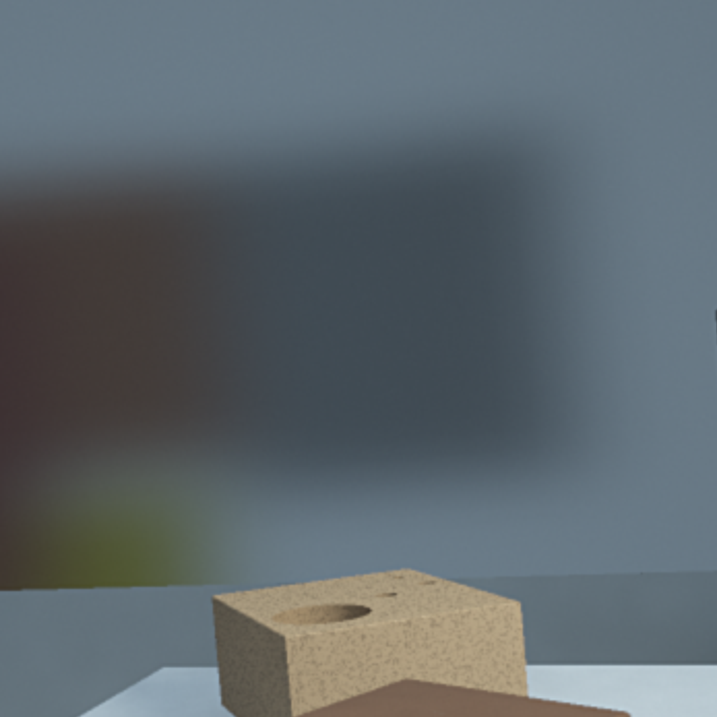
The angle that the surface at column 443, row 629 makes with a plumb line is 0 degrees.
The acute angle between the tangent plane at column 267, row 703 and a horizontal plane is 90 degrees.
